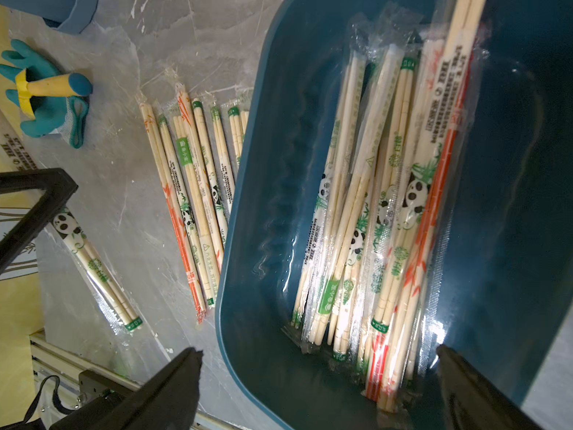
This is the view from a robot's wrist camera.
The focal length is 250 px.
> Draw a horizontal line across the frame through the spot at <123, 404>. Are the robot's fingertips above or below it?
Above.
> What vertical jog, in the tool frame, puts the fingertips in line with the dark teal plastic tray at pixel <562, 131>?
0.069 m up.
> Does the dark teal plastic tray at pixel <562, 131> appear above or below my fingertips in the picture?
Above.
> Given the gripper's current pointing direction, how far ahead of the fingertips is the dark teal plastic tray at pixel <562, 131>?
0.072 m.
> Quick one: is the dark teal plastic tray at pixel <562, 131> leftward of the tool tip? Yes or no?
No.
